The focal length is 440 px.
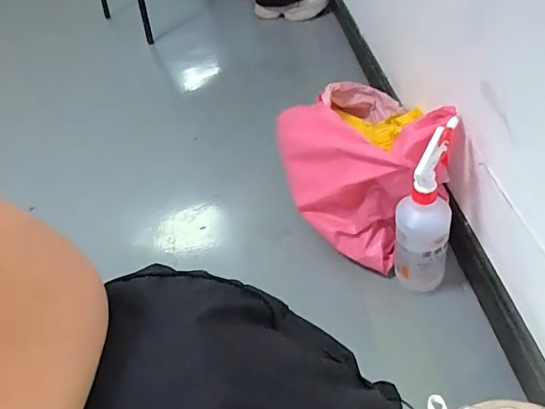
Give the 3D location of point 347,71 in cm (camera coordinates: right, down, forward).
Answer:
(21.5, -37.9, 126.1)

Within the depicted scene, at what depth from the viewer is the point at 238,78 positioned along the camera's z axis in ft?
4.311

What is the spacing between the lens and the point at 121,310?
0.738 feet

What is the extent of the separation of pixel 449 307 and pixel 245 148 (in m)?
0.921

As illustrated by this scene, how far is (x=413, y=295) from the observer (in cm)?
71.3

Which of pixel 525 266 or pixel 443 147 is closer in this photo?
pixel 443 147

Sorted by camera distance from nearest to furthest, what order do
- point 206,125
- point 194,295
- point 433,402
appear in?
point 194,295 → point 433,402 → point 206,125

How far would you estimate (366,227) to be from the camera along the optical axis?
69.7 centimetres

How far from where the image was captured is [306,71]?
1345 millimetres

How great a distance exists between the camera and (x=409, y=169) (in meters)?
0.586

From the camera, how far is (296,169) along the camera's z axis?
0.804 m

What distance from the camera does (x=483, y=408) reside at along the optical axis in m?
0.509

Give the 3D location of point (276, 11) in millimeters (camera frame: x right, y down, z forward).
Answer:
(15, -686, 1572)

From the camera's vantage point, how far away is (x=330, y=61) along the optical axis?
1318 millimetres

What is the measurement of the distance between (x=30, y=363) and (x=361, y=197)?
58.7 cm

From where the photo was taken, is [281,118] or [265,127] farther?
[265,127]

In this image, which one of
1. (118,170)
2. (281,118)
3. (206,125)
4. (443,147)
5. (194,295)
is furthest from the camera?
(118,170)

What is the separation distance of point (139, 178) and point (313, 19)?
809mm

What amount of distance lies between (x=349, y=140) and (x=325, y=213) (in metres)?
0.128

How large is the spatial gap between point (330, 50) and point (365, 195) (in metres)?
0.790

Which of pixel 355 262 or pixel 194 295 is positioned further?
pixel 355 262

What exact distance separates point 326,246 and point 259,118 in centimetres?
69.9

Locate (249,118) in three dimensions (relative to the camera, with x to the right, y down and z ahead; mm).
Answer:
(-72, -269, 1377)
